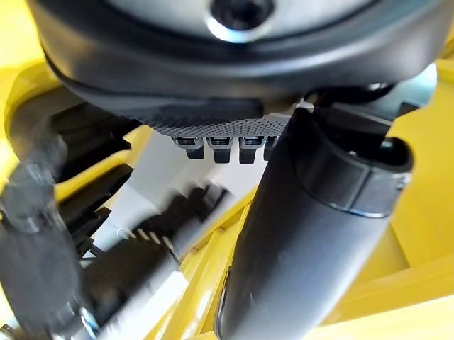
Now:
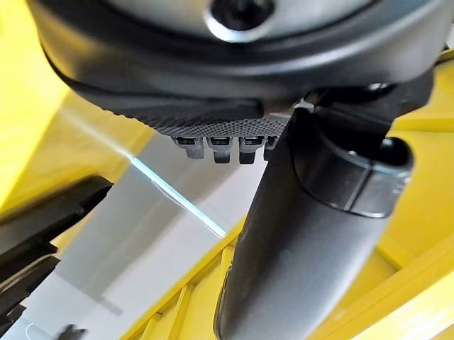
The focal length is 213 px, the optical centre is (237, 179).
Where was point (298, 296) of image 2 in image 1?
moved
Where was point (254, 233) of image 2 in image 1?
on the gripper
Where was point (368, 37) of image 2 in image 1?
on the gripper
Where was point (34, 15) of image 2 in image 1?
on the gripper
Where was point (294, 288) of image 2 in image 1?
moved
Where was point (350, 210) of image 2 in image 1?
on the gripper
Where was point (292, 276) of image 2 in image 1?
moved
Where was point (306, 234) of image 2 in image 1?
on the gripper
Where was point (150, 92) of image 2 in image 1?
on the gripper
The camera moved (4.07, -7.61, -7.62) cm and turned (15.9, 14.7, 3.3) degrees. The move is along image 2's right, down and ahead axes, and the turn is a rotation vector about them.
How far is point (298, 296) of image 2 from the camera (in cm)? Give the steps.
Match in image 1: it moved, so can't triangulate
Estimated depth ~ 6.8 cm
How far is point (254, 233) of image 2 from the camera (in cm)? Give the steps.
Match in image 1: it moves with the camera, so can't triangulate
Estimated depth ~ 7.3 cm
